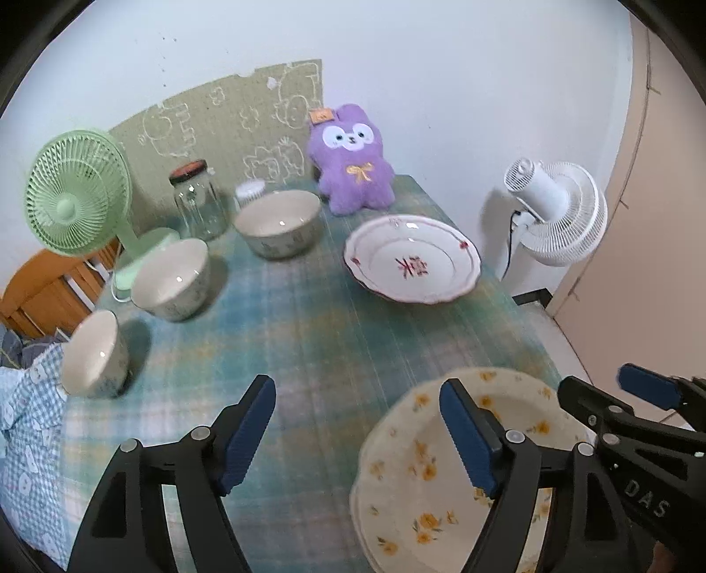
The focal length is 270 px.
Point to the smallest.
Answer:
[95,352]

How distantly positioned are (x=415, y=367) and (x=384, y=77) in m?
0.526

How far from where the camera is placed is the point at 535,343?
0.891ft

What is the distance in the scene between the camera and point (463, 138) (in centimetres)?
51.6

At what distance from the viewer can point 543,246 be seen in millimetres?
525

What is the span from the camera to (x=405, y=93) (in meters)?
0.419

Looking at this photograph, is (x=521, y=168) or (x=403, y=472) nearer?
(x=403, y=472)

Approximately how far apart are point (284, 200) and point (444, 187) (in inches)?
17.15

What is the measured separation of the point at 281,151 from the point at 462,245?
15.60 inches

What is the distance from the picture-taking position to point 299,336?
0.298 meters

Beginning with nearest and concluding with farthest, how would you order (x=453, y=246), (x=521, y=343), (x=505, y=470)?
(x=505, y=470) < (x=521, y=343) < (x=453, y=246)

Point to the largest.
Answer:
[278,226]

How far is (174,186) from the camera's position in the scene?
0.344 m

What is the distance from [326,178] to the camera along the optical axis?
16.66 inches

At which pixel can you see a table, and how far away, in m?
[309, 317], 0.315 m

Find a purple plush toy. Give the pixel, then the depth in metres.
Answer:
(353, 161), 0.404 metres

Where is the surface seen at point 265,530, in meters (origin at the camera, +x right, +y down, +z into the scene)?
(-0.079, 0.194, 0.167)

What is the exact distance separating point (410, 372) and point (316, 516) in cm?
16.6

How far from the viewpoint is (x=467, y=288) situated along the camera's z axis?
0.948 feet

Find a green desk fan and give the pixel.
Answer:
(78,195)

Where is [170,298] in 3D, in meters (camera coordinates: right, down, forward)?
(-0.208, -0.011, 0.253)

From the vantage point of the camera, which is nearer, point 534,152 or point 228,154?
point 228,154

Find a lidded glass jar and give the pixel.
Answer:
[198, 197]
